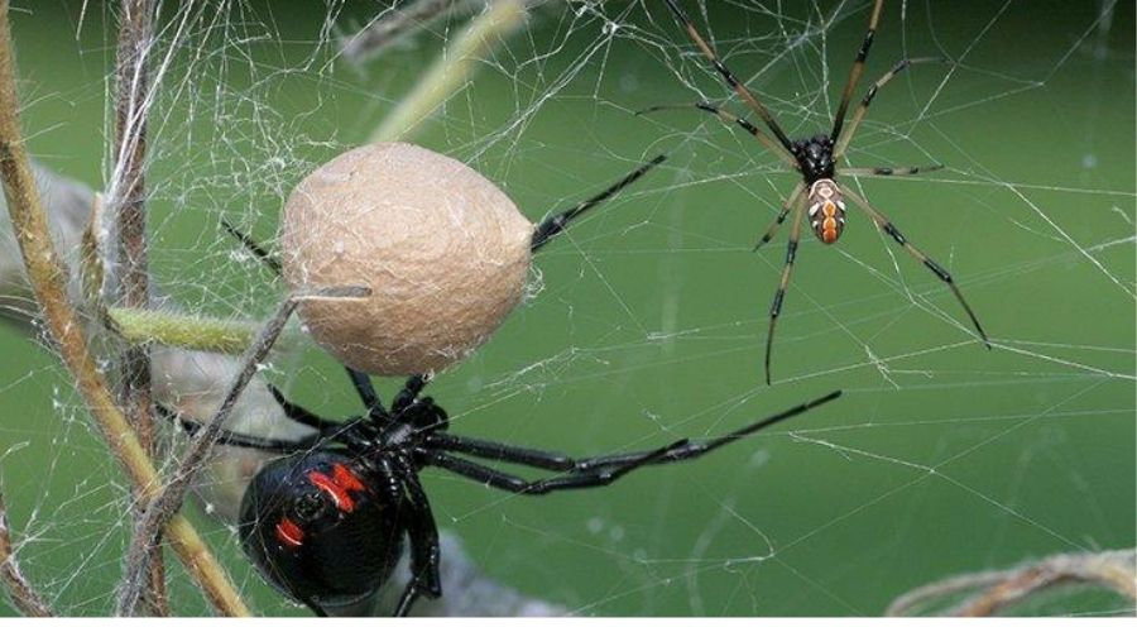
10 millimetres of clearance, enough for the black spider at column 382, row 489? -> no
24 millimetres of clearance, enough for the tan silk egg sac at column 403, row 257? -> yes
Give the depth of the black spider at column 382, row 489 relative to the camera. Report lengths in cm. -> approx. 12.6 centimetres
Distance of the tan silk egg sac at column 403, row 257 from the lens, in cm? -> approx. 10.1 centimetres
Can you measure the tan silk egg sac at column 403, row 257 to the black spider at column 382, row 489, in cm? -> approx. 2.8 centimetres
